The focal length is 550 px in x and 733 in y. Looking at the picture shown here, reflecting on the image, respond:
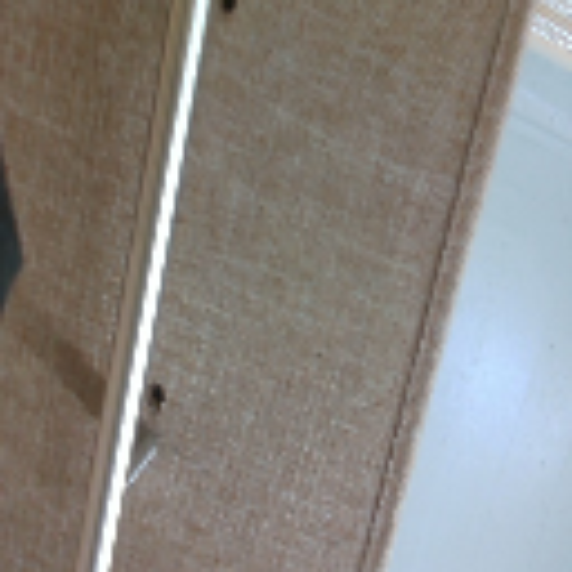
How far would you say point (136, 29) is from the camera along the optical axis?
20.1 cm

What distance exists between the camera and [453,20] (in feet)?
0.647
